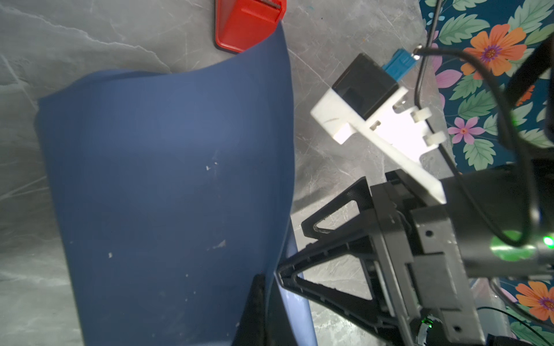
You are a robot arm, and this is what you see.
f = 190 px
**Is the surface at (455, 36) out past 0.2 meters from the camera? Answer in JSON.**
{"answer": true}

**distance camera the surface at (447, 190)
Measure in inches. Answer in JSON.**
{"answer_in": 4.5}

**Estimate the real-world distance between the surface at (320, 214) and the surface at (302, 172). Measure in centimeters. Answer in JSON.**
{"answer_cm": 7.1}

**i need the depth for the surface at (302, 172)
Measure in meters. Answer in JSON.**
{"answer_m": 0.254}

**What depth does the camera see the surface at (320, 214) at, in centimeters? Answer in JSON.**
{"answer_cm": 19.6}

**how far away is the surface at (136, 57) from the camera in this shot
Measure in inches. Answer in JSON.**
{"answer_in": 7.2}

